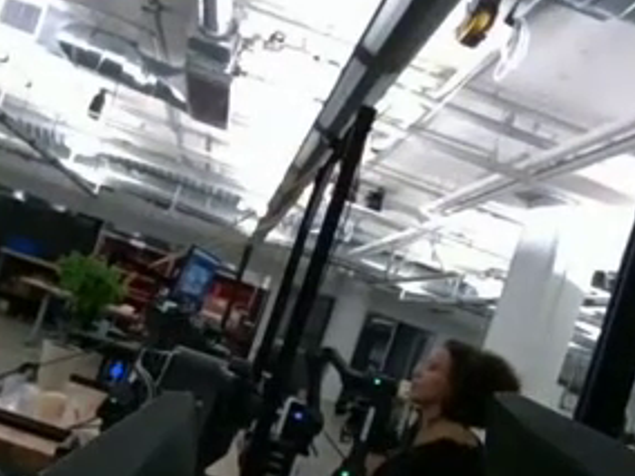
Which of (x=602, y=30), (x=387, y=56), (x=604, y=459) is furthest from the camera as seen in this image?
(x=602, y=30)

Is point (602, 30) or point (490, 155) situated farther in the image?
point (490, 155)

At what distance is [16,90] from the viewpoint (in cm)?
548.1

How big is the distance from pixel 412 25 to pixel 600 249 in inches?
113.94

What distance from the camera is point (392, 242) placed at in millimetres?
5556

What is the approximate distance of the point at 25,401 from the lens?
189.7 cm

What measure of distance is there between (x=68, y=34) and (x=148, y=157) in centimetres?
108.8

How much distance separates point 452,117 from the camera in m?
4.727

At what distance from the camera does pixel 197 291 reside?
11.283 ft

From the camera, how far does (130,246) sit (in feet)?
17.867

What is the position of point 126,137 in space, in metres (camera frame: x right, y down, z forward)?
(-1.463, -0.760, 5.564)

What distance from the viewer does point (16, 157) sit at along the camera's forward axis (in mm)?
5566

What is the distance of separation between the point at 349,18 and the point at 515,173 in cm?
172.0

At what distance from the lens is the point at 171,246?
5523 millimetres

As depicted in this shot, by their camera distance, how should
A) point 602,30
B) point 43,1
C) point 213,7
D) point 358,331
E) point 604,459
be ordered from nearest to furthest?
point 604,459 → point 602,30 → point 213,7 → point 43,1 → point 358,331

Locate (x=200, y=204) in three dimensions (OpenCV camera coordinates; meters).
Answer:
(-0.898, -0.247, 5.543)

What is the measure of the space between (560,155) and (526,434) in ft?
15.536

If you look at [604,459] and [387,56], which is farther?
[387,56]

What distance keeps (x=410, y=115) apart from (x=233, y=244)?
168.7 cm

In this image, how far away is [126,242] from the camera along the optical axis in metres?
5.462

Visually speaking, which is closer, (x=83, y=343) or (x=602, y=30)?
(x=83, y=343)

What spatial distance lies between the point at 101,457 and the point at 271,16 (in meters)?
4.194

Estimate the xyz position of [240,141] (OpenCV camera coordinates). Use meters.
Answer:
(-0.590, -0.719, 5.571)
